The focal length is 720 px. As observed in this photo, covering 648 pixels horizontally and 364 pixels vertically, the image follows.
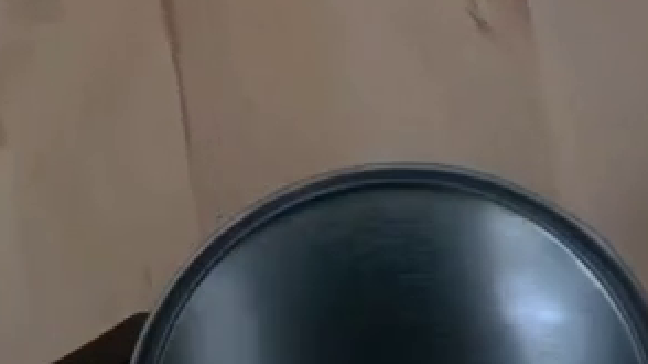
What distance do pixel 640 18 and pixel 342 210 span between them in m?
0.133

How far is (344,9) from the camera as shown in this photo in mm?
183

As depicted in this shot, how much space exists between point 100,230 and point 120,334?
0.088m

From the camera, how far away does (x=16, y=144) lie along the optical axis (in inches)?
7.12

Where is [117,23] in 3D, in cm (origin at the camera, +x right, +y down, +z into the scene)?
(-5.2, -4.0, 18.3)

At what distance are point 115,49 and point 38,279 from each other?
2.39 inches

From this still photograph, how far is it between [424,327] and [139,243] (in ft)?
0.370

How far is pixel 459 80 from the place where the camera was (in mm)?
181

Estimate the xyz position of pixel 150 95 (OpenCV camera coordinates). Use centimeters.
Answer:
(-4.3, -2.1, 18.1)

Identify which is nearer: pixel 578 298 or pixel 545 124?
pixel 578 298

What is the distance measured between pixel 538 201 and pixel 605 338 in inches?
0.69

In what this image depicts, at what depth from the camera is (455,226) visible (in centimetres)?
8.3

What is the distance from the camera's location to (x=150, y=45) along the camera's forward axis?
18.3 cm

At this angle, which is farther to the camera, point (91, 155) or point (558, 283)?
point (91, 155)

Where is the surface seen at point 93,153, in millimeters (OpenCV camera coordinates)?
(-58, -7, 180)

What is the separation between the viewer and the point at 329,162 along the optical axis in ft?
0.590

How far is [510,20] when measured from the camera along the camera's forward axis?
18.3 cm

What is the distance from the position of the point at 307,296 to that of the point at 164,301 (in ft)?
0.056

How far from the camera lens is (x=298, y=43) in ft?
0.598

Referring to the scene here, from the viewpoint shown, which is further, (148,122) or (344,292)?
(148,122)

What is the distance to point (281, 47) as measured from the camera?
18.2 cm
